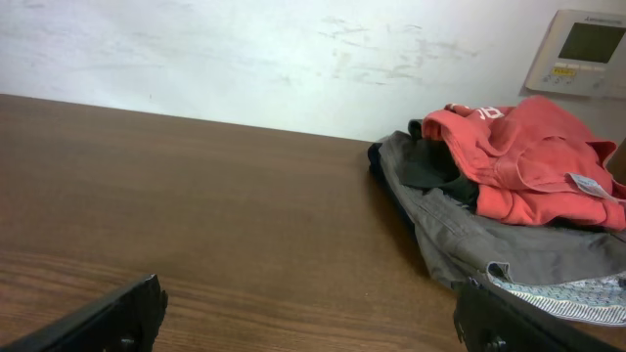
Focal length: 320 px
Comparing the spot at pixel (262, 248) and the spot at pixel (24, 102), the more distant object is the spot at pixel (24, 102).
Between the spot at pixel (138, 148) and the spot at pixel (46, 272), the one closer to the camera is the spot at pixel (46, 272).
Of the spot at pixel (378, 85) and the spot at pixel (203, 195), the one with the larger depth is the spot at pixel (378, 85).
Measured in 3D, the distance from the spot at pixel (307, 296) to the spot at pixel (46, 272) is 0.24 m.
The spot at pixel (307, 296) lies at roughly 0.30 m from the camera.
